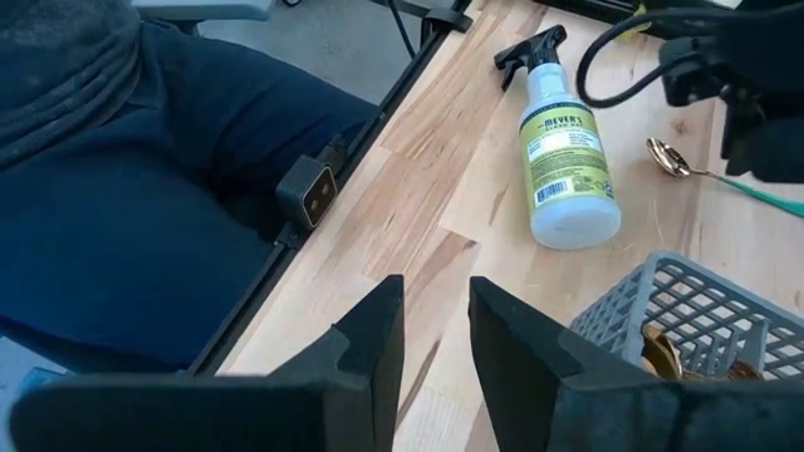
Lining my fingers up with the green handle takes a sideways move of 13.8in to the right.
Only counting the approach direction, the green handle is forward of the fingertip plane by 10.8in.
